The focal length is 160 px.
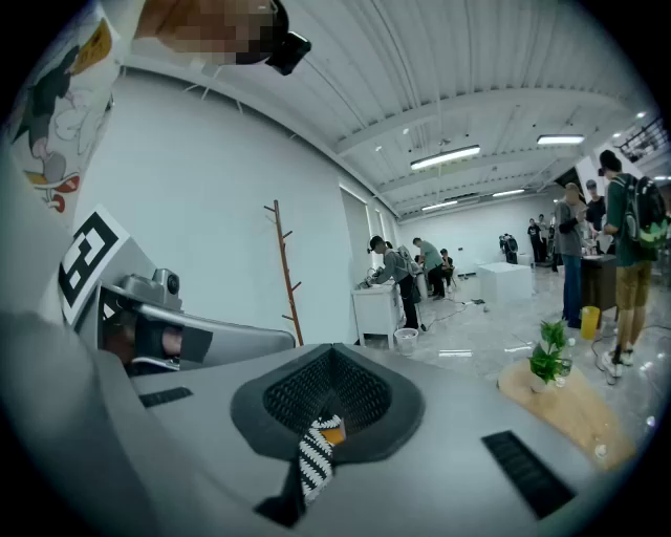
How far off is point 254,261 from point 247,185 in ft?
1.87

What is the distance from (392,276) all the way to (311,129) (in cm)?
200.6

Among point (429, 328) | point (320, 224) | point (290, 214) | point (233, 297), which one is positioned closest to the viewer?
point (233, 297)

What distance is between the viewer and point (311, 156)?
5.375 ft

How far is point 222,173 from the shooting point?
848 mm

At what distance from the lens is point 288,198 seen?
4.345 ft

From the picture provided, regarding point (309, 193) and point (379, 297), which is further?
point (379, 297)

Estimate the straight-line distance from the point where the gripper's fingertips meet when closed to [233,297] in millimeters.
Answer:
1007

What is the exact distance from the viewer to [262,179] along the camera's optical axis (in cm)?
110.4

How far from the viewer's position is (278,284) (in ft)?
3.88

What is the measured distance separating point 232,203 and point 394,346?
2.29 metres

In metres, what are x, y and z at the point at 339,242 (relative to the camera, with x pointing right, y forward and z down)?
(0.063, 1.933, -0.321)

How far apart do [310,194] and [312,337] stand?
1.43 metres

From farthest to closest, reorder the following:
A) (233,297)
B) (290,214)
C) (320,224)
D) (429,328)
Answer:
(429,328) → (320,224) → (290,214) → (233,297)

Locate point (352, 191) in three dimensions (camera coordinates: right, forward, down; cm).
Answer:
(30.0, 238.6, -123.9)

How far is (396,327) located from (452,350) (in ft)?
2.56

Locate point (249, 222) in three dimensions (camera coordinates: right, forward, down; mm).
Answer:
(-591, 1011, -321)

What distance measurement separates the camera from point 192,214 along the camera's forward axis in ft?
2.33

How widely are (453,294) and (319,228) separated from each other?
324.5 cm

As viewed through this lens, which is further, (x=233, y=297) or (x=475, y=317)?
(x=475, y=317)

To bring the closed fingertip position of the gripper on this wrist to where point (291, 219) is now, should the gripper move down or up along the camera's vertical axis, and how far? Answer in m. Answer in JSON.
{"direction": "up", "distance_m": 0.487}

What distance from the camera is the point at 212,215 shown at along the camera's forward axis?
0.81 m

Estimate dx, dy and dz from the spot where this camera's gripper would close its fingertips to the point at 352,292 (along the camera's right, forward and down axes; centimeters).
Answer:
(25.5, 197.5, 25.4)

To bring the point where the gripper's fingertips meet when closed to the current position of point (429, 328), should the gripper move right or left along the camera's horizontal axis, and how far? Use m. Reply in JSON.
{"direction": "right", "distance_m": 1.411}

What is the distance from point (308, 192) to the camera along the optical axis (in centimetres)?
155.1

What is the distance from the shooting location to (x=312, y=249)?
154.1 centimetres
